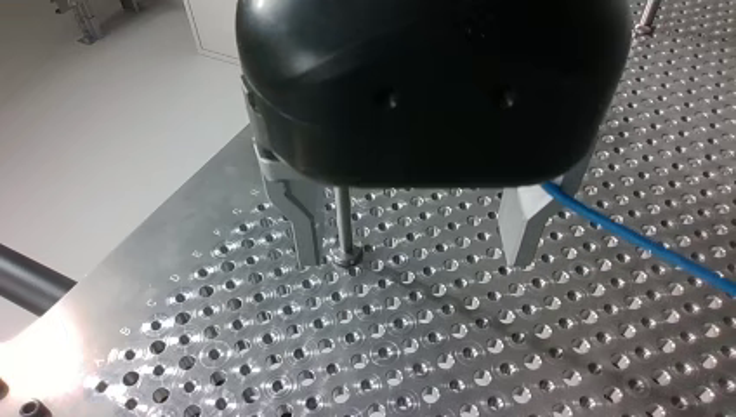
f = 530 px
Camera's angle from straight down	44 degrees
